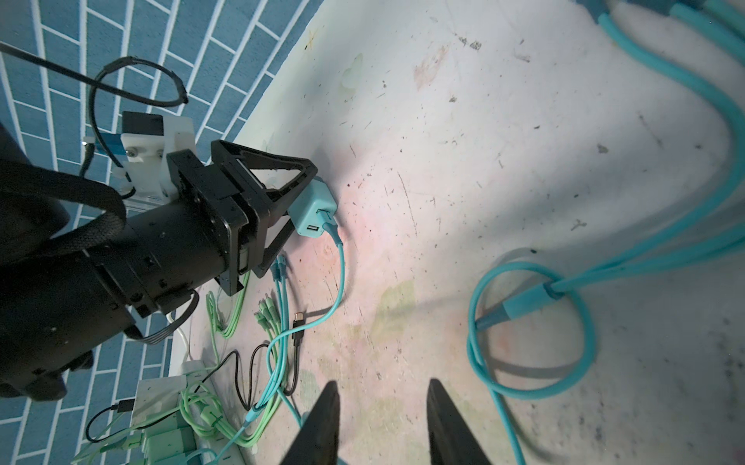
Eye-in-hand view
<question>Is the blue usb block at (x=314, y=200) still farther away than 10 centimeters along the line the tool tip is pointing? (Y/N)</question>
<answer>Y.</answer>
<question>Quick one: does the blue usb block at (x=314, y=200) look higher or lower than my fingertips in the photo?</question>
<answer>Higher.</answer>
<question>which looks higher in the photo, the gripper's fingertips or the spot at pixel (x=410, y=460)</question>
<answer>The gripper's fingertips.</answer>
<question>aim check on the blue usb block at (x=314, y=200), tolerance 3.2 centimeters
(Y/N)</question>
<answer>N.</answer>
